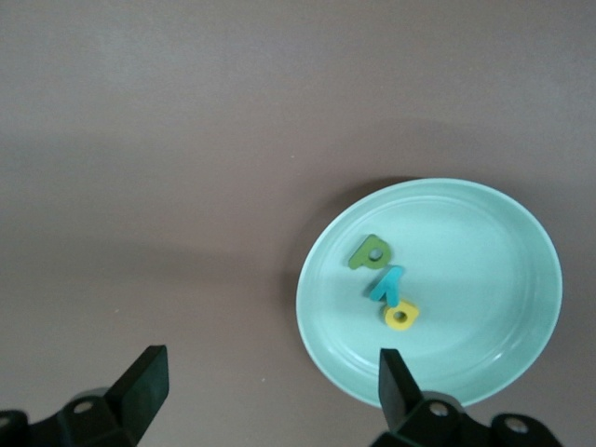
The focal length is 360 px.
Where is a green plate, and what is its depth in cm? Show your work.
Pixel: (484, 243)
Edge pixels: (297, 293), (562, 291)
Span in pixels = √((562 - 297)² + (293 - 291)²) = 265 px
True span ≈ 19.6 cm
Distance = focal length × true span / span in pixels = 360 × 19.6 / 265 = 26.6 cm
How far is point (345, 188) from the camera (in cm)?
28.0
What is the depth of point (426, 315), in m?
0.300
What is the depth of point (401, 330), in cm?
30.5
